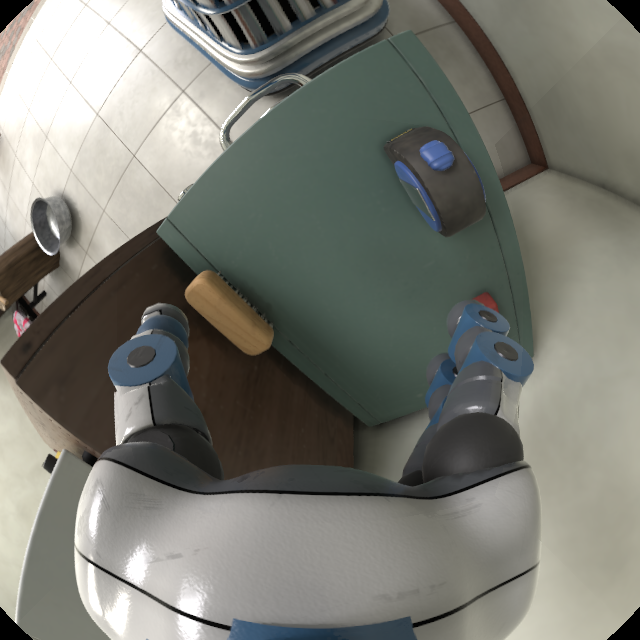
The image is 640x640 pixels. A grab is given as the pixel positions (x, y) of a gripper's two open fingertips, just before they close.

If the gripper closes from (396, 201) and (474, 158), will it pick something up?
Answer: Yes

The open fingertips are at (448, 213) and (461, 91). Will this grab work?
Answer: No

